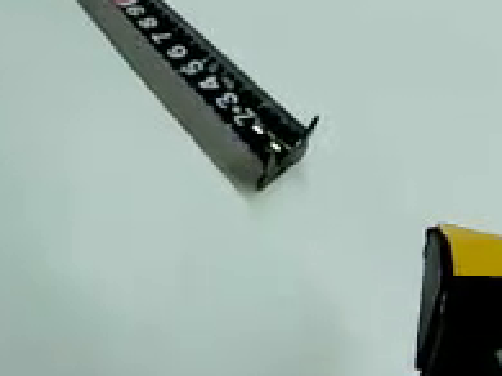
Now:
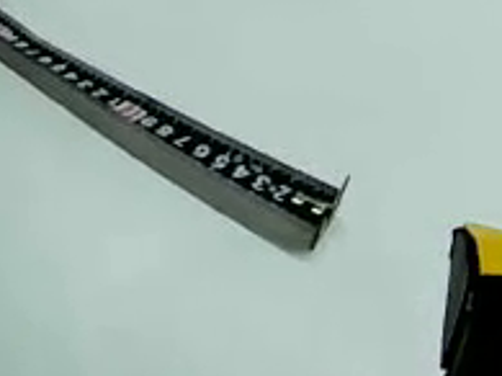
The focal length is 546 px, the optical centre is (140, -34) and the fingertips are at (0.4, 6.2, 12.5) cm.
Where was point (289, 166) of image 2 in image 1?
[262, 89]
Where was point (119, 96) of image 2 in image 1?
out of view
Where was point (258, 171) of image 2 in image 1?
[228, 86]
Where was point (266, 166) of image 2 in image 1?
[238, 83]
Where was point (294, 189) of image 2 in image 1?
[259, 115]
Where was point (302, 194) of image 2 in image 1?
[264, 123]
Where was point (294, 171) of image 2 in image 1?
[265, 96]
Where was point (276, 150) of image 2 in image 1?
[254, 71]
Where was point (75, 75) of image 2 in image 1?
out of view
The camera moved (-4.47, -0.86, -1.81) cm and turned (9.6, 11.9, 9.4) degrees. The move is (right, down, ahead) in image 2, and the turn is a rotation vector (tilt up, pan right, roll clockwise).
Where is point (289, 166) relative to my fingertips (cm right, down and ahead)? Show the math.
In image 1: (262, 89)
Lens distortion: large, but it mostly cancels out here
Without the rotation = (262, 89) rotated by (-9.6, -11.9, -9.4) degrees = (176, 171)
Shift in x = 176 - 289 = -113 px
Pixels from centre = 176 - 140 = 36 px
Depth = (focal length * move right - pixels from centre * move ahead) / shift = (546 * (-4.47) - 36 * (-1.81)) / (-113) = (-2440.62 - (-65.16)) / (-113) = -2375.46 / (-113) = 21.0 cm
Right of the camera ≈ 6.2 cm
Down from the camera ≈ 8.3 cm
Offset = (right, down, depth) - fingertips = (6.2, 8.3, 21.0) - (0.4, 6.2, 12.5) = (5.8, 2.1, 8.5) cm
Between the fingers? no
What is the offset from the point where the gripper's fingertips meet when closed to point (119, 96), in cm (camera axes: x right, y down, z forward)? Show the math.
In image 1: out of view, so can't triangulate
Depth by eye ≈ 24.8 cm
Right of the camera = (x - centre x) * depth / focal length = (119 - 140) * 24.8 / 546 = -1.0 cm
Down from the camera = (y - centre y) * depth / focal length = (96 - (-34)) * 24.8 / 546 = 5.9 cm
Offset = (right, down, depth) - fingertips = (-1.0, 5.9, 24.8) - (0.4, 6.2, 12.5) = (-1.4, -0.3, 12.3) cm
Between the fingers? no
